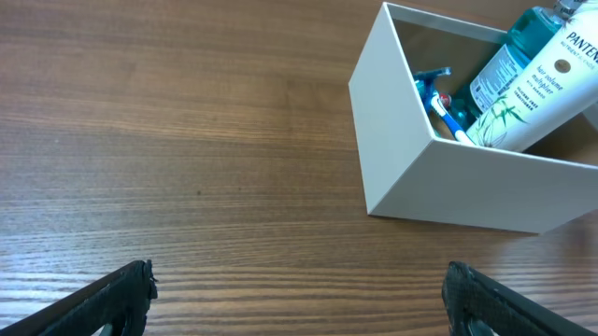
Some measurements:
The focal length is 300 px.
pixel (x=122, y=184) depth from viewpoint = 237 millimeters.
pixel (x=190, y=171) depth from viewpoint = 256 millimeters.
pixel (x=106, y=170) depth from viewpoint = 241 millimeters.
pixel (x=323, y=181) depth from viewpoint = 280 millimeters.
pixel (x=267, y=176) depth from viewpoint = 270 millimeters.
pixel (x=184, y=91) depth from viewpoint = 310 millimeters.
